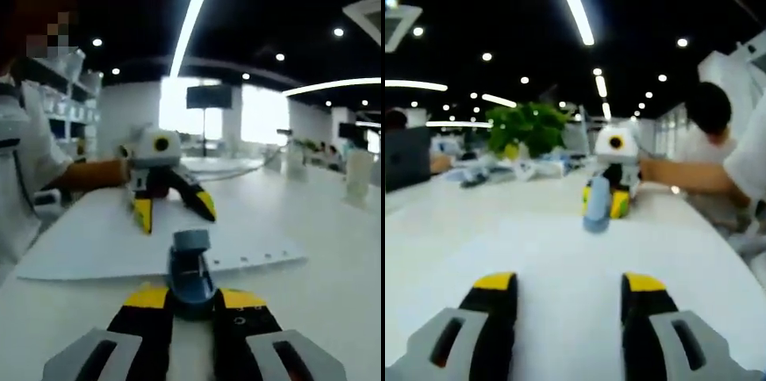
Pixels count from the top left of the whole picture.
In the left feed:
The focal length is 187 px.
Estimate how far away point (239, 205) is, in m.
0.32
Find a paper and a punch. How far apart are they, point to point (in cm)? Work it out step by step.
Paper: at (126, 247), depth ≈ 18.8 cm
Punch: at (191, 279), depth ≈ 11.8 cm
Difference across the image ≈ 6.9 cm
Depth difference = 18.8 − 11.8 = 7.0 cm
Straight-line distance = √(difference across the image² + depth difference²) = √(6.9² + 7.0²) = 9.8 cm
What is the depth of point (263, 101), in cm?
452.1
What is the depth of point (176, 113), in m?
4.34
